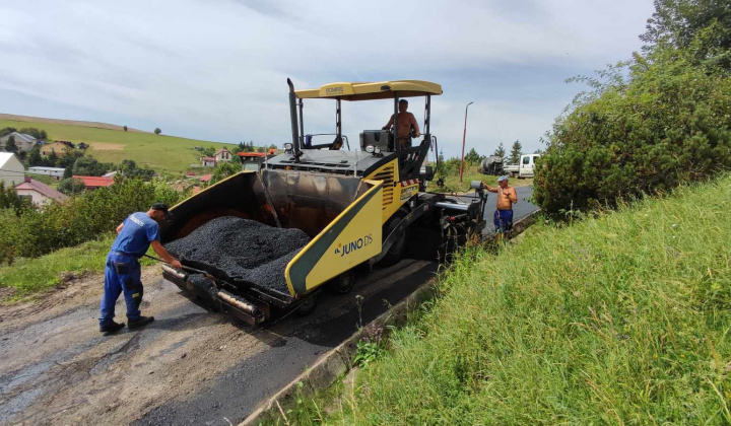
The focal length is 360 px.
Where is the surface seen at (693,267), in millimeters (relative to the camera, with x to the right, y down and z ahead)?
(2134, 353, 2361)

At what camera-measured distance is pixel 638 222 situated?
3777 millimetres

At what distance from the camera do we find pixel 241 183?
210 inches

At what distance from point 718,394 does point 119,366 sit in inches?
162

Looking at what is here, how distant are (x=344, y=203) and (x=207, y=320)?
2.04 m

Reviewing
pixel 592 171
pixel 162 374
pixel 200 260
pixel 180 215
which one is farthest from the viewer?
pixel 592 171

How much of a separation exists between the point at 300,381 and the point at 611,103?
22.8 feet

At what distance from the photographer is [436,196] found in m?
5.82

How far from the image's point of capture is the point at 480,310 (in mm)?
2941

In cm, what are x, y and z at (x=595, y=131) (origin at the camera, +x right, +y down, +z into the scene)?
(399, -142, 630)

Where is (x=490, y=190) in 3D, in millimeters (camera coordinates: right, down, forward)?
(2217, -404, 6426)

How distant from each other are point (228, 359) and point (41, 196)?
62399mm

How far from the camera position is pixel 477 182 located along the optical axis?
6277 mm

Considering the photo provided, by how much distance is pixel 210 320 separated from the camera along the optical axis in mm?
4074

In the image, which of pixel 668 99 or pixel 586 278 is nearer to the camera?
pixel 586 278

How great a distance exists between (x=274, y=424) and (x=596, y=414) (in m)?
1.95

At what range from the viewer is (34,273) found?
17.7 ft

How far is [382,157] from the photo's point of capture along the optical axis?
4.78m

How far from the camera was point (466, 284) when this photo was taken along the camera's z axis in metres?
3.92

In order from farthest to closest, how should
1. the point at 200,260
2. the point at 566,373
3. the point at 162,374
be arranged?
the point at 200,260, the point at 162,374, the point at 566,373

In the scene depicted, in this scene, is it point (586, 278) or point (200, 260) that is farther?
point (200, 260)

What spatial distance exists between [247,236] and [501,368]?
122 inches
